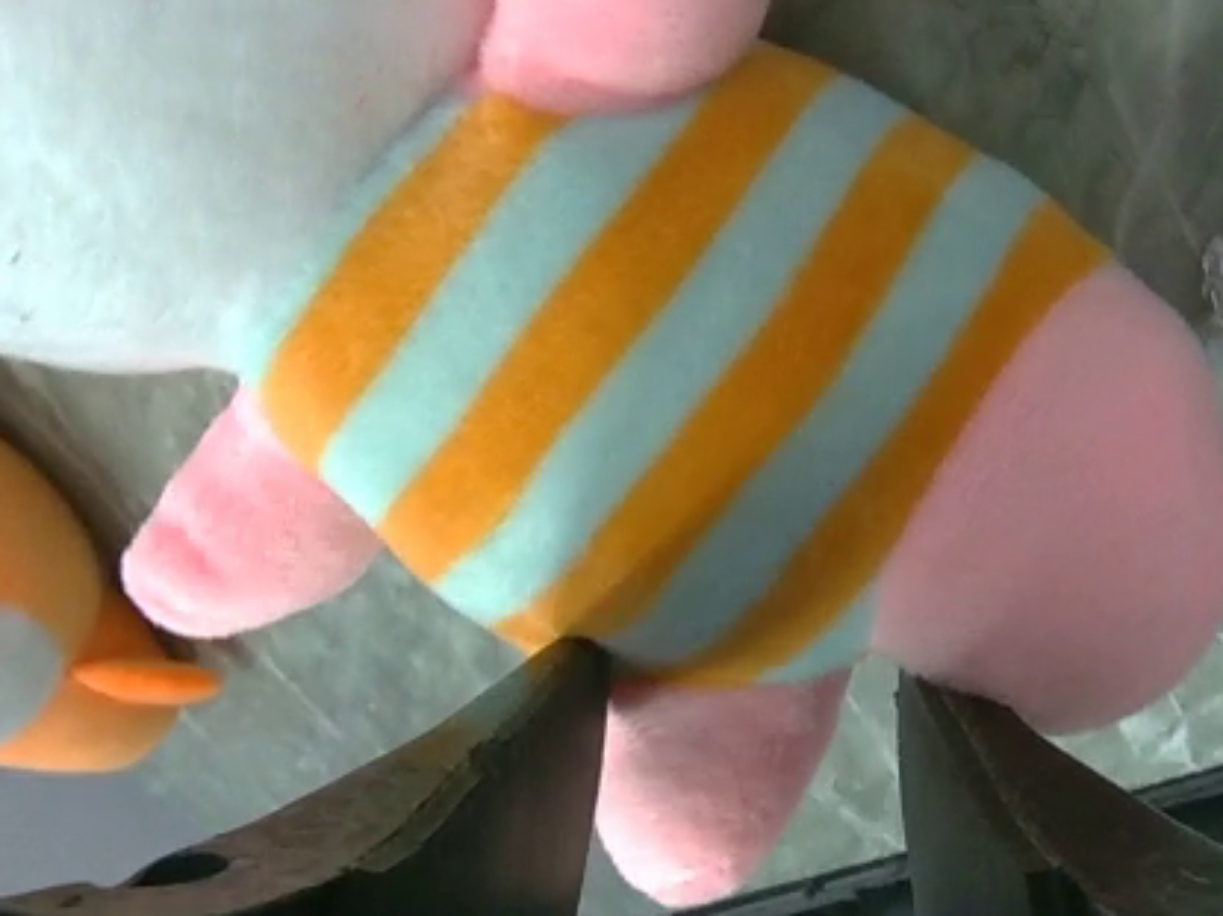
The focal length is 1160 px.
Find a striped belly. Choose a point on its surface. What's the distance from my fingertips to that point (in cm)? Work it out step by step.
Where the fingertips would meet: at (748, 665), depth ≈ 14.9 cm
Striped belly: at (638, 372), depth ≈ 12.0 cm
Forward = object depth − fingertip depth = 12.0 − 14.9 = -2.9 cm
Right of the fingertips ≈ -1.0 cm
Down from the fingertips ≈ -3.4 cm
Straight-line distance = √(forward² + right² + down²) = √((-2.9)² + (-1.0)² + (-3.4)²) = 4.6 cm
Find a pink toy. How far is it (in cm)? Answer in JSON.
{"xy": [166, 72], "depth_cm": 10.8}
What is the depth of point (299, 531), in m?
0.15
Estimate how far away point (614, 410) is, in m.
0.12
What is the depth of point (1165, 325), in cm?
12.6
